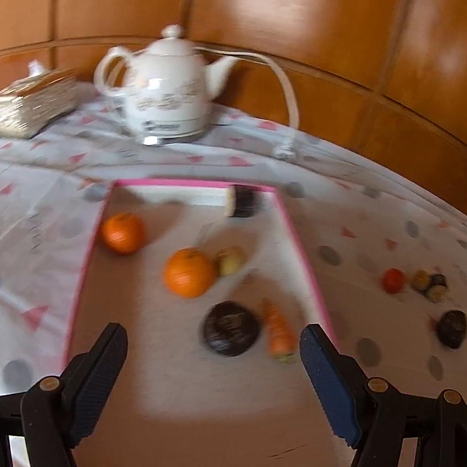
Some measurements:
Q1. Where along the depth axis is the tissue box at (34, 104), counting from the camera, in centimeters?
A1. 39.1 centimeters

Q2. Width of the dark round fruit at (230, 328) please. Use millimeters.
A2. 39 millimeters

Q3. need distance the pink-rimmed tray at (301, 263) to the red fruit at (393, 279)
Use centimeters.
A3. 12.9 centimeters

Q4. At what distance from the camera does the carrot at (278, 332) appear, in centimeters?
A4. 20.3 centimeters

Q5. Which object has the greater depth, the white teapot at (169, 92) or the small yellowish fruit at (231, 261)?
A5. the white teapot

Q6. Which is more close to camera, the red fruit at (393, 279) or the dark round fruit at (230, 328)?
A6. the dark round fruit

